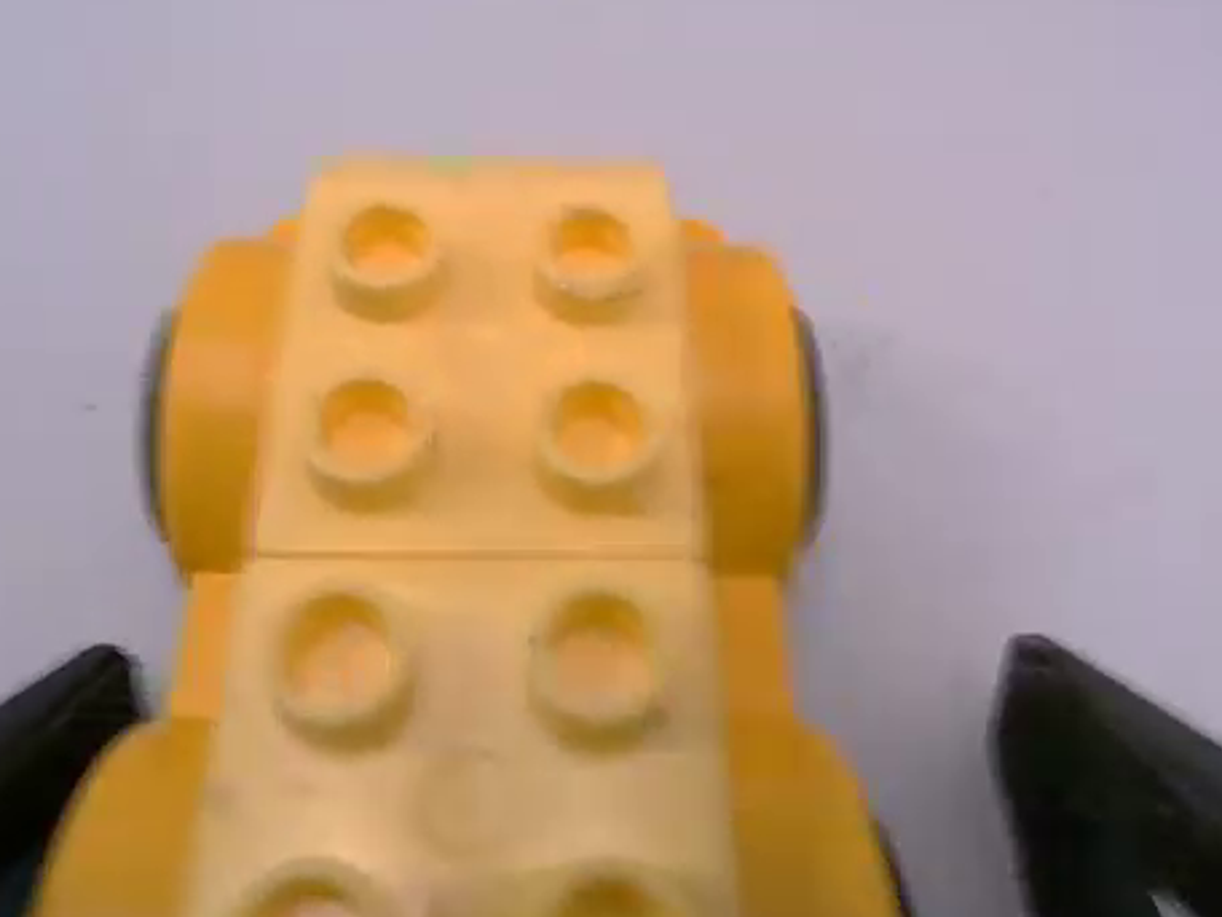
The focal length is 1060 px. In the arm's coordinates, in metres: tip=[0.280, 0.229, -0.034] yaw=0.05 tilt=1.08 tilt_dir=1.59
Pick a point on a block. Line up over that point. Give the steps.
Block: at (470, 749)
Where the gripper would land: (568, 703)
Error right in the image ≈ -0.008 m
Error up in the image ≈ -0.012 m
Image right, in the arm's axes = (cos(yaw), sin(yaw)) = (cos(0.05), sin(0.05)) = (0.999, 0.050)
Image up, in the arm's axes = (-sin(yaw), cos(yaw)) = (-0.050, 0.999)
Move = error right × image right + error up × image up = -0.008 × (0.999, 0.050) + (-0.012) × (-0.050, 0.999) = (-0.007, -0.012) m
Target = tip + move = (0.280, 0.229) + (-0.007, -0.012) = (0.273, 0.217) m
Length of the move = √((-0.007)² + (-0.012)²) = 0.014 m
Lined up before moving (within 0.02 m)? 0.014 < 0.02, so yes
